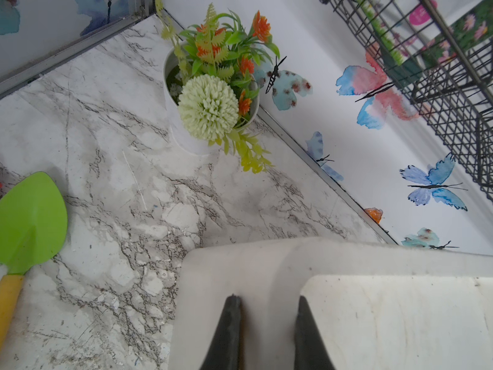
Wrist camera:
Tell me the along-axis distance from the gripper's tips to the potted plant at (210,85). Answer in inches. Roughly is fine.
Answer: ~7 inches
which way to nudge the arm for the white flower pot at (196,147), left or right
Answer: left
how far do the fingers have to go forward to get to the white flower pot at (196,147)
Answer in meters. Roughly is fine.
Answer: ~0.26 meters
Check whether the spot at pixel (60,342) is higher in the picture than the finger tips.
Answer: no
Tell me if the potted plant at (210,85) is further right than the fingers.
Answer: no
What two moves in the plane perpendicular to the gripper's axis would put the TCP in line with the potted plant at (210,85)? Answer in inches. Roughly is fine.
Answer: left 2 inches, up 3 inches
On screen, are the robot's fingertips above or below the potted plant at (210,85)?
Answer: below
